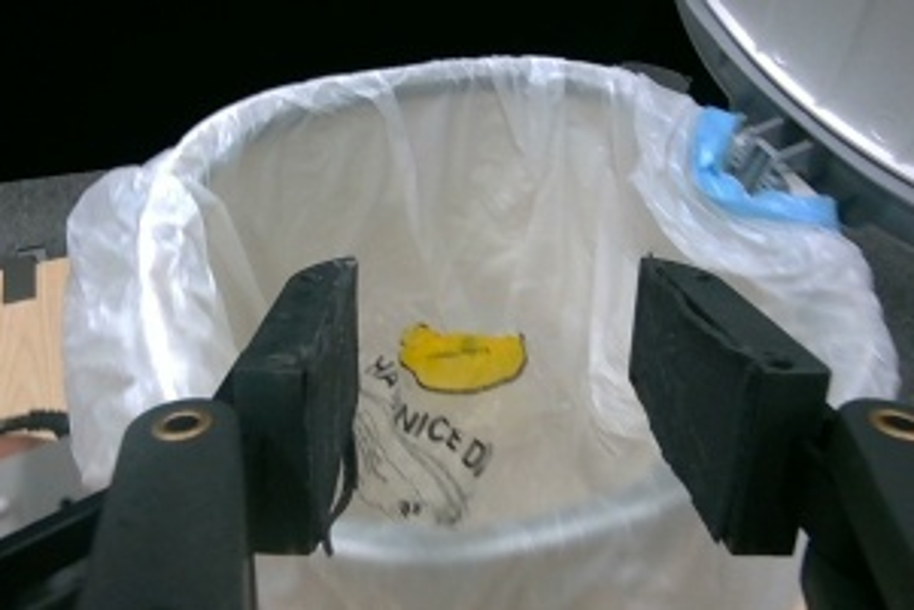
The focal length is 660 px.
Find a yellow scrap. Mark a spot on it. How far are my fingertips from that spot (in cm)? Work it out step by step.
Where the fingertips would meet: at (491, 302), depth ~ 11.2 cm
Yellow scrap: at (460, 356), depth ~ 29.4 cm
Ahead = object depth - fingertip depth = 29.4 - 11.2 = 18.2 cm
Right of the fingertips ~ 0.0 cm
Down from the fingertips ~ 3.5 cm
Distance = sqrt(ahead**2 + right**2 + down**2) = sqrt(18.2**2 + 0.0**2 + 3.5**2) = 18.5 cm
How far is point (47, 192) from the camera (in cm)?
137.9
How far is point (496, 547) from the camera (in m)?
0.136
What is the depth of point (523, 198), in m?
0.312
